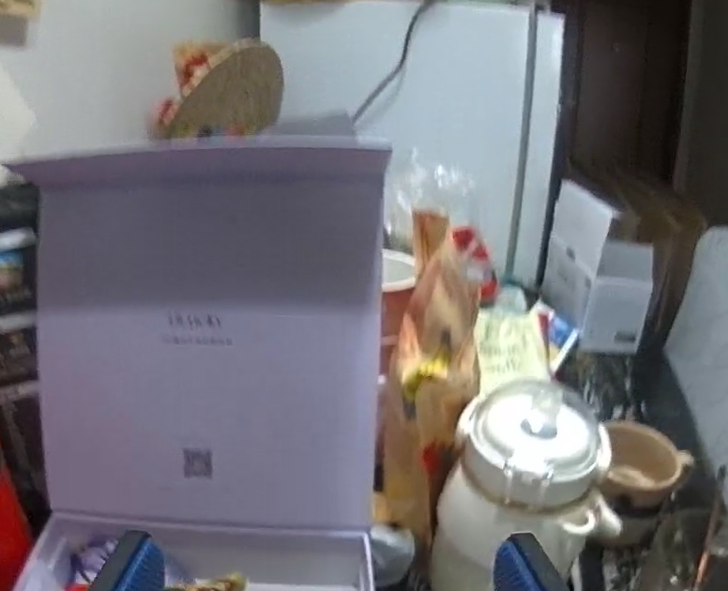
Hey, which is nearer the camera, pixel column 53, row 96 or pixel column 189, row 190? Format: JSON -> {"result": "pixel column 189, row 190"}
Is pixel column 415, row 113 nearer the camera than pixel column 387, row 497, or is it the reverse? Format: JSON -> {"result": "pixel column 387, row 497"}
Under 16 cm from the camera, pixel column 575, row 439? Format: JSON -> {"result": false}
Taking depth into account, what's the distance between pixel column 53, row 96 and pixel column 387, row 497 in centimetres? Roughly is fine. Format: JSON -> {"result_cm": 58}
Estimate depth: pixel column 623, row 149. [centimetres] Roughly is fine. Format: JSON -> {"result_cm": 341}
